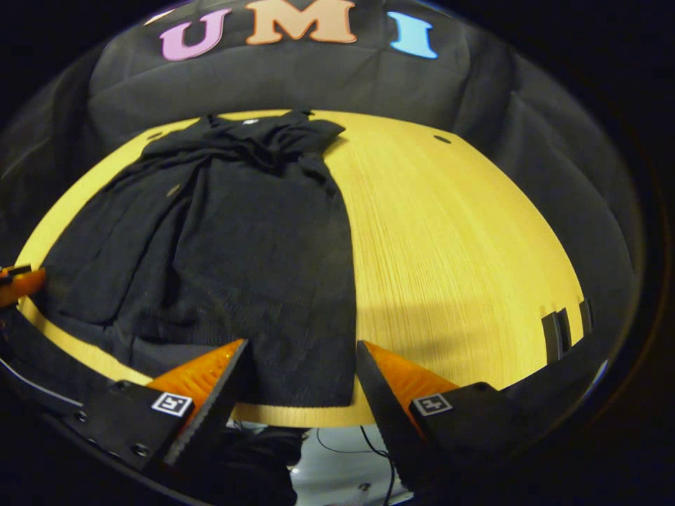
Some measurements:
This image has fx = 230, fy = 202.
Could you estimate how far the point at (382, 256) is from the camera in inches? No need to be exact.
It's roughly 9 inches from the lens.
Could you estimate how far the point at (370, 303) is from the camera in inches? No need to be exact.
It's roughly 7 inches from the lens.
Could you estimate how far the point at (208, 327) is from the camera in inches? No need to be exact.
It's roughly 6 inches from the lens.
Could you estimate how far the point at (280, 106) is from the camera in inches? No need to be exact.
It's roughly 24 inches from the lens.
